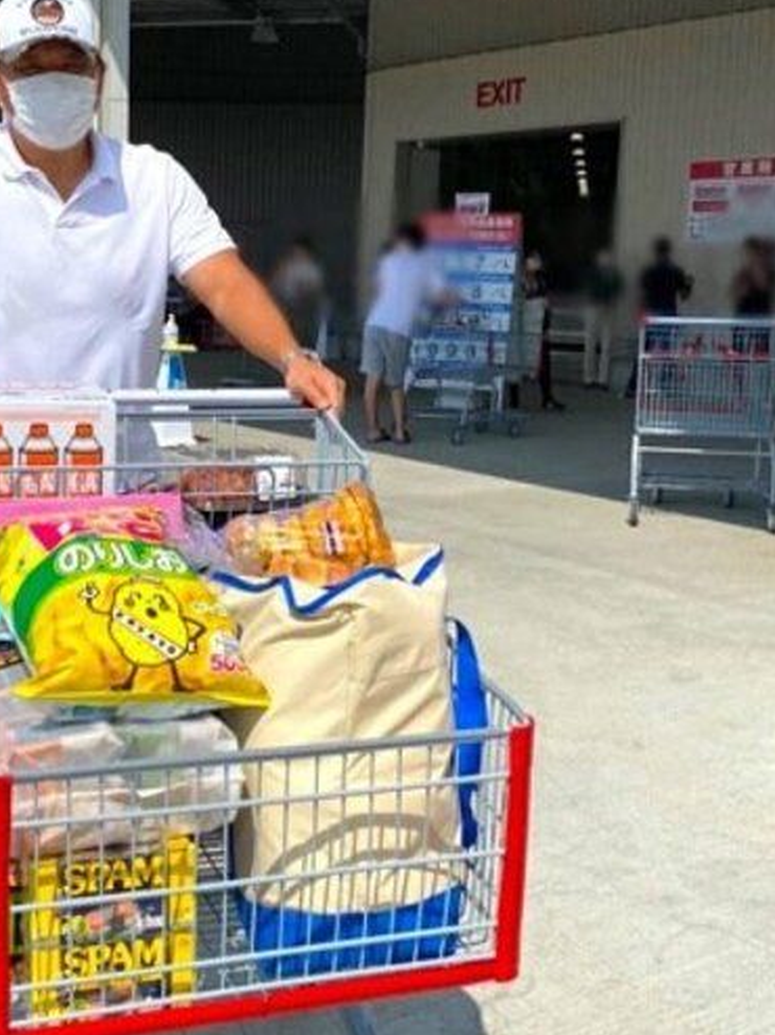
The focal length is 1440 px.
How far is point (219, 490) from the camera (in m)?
2.87
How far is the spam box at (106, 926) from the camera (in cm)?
183.2
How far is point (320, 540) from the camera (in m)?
2.32
